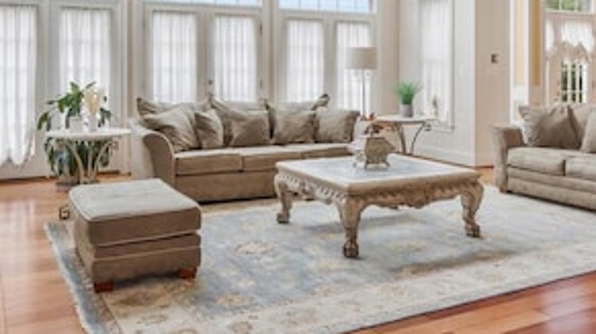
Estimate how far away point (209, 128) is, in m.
5.91
